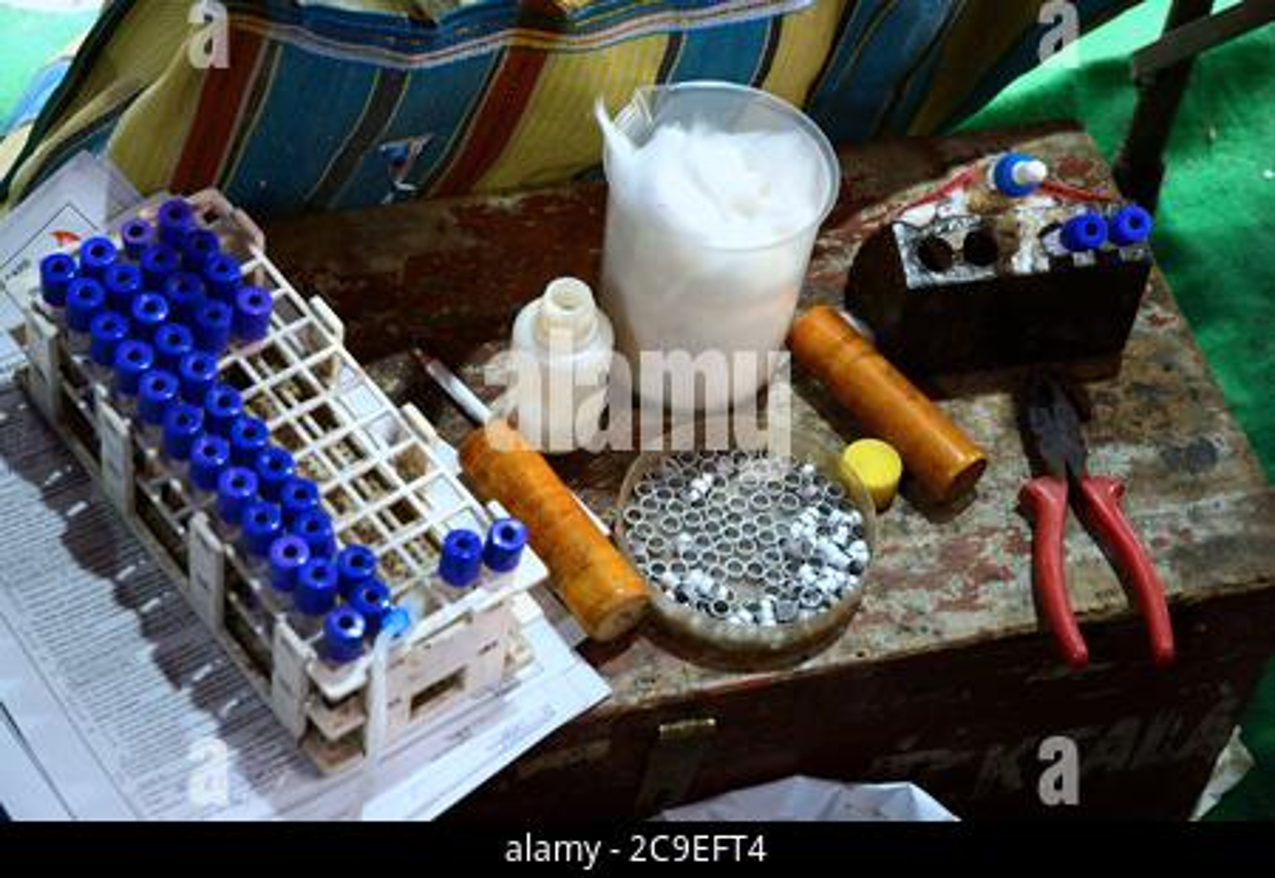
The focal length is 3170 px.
Estimate the camera's range to the white plastic jar of cotton at [709, 236]. Measure in m.
Answer:
1.31
What distance is the red handled pliers at [1095, 514] from the camera at (m)?
Answer:
1.36
What's the depth of the rack of test tubes at [279, 477] in this frame (m)?
Answer:
1.23
What is the direct line distance between the surface at [862, 60] and the white plastic test tube rack at [358, 499] (m)?
Answer:
0.37
What is the depth value of the white plastic test tube rack at [358, 499] (m)?
Answer:
1.26
